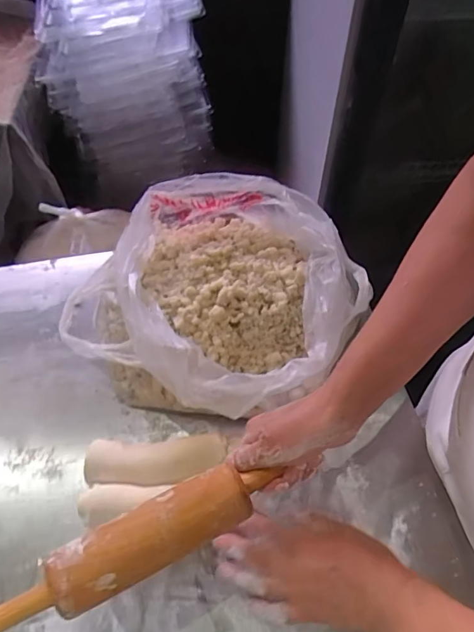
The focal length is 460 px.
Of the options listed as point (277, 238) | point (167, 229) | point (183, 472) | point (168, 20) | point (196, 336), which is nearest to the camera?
point (183, 472)

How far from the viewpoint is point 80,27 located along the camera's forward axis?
0.849 metres

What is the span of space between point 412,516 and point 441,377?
156 mm

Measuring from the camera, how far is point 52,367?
60.4cm

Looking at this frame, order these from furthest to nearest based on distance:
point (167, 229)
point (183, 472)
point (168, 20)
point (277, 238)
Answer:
1. point (168, 20)
2. point (167, 229)
3. point (277, 238)
4. point (183, 472)

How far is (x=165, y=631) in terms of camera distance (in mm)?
442

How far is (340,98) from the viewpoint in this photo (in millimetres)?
652

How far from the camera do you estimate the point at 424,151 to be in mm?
849

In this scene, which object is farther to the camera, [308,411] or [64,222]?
[64,222]

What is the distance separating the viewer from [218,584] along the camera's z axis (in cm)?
46.2

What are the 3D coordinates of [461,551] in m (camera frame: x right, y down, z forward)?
(0.236, 0.248, 0.474)

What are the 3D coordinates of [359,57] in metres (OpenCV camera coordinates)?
(0.161, -0.338, 0.602)

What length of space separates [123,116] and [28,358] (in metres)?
0.556

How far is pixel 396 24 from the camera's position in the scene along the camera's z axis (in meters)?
0.546

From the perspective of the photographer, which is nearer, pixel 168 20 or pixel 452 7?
pixel 452 7

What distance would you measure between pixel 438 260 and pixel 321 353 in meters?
0.153

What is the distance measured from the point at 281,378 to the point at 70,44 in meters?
0.761

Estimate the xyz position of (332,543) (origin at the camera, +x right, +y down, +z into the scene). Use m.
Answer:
(0.087, 0.208, 0.414)

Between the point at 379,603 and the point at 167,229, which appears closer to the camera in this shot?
the point at 379,603

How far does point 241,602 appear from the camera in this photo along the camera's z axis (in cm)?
45.4

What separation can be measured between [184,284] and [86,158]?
661 mm

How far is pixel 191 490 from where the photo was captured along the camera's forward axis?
388 millimetres

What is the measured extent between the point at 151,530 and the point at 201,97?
896 mm
